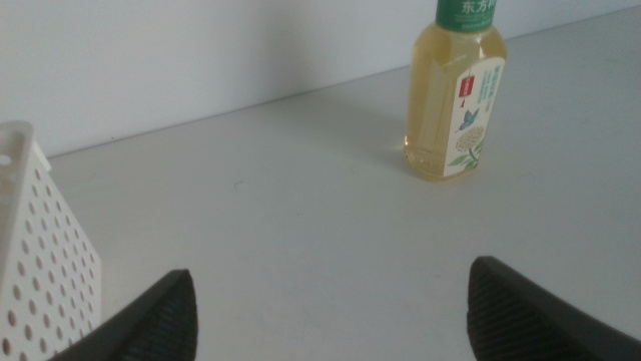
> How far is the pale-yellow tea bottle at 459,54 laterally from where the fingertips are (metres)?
0.098m to the right
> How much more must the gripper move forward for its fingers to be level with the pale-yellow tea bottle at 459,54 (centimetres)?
24.4cm
